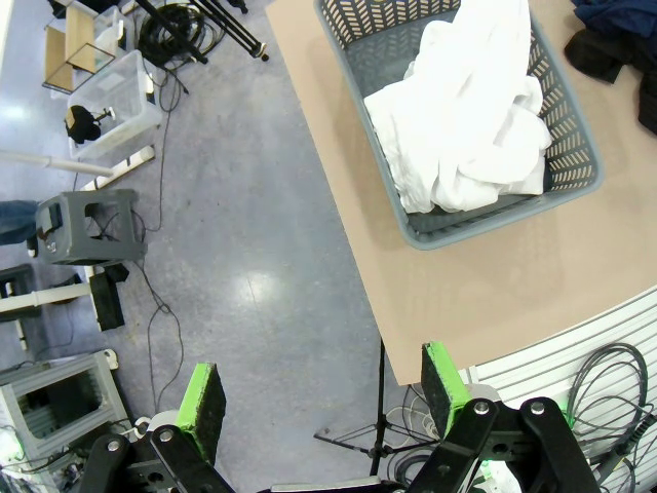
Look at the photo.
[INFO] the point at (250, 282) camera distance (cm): 146
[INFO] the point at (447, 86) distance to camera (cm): 32
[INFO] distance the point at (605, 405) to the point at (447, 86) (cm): 66
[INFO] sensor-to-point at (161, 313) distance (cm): 158
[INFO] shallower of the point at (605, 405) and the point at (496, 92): point at (496, 92)
